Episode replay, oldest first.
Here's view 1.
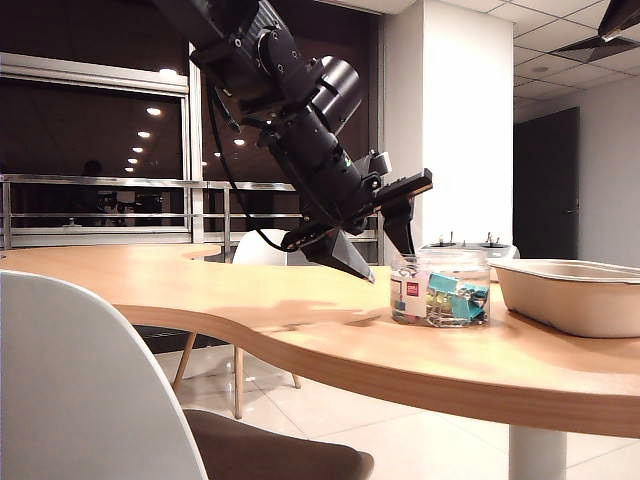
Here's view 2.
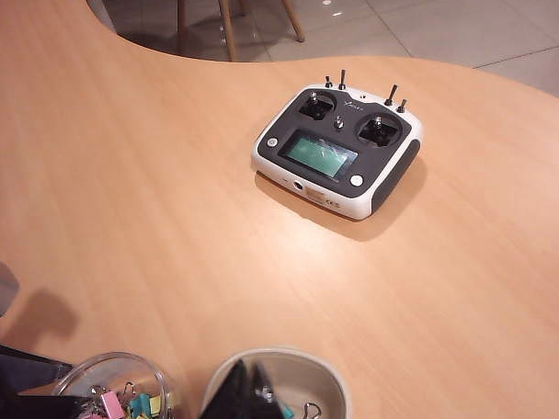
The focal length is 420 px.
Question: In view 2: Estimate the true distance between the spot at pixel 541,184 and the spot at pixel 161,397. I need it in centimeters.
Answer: 45.1 centimeters

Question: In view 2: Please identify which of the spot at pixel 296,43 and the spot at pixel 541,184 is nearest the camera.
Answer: The spot at pixel 541,184

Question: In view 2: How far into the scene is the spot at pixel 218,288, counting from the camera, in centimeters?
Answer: 44.2 centimeters

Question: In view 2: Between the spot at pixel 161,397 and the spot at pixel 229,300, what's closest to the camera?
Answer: The spot at pixel 161,397

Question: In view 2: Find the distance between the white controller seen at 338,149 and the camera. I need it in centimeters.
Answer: 47.5 centimeters

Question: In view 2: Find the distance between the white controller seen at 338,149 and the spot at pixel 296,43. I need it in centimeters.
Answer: 179.5 centimeters

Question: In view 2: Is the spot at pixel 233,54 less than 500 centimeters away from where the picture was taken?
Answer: Yep

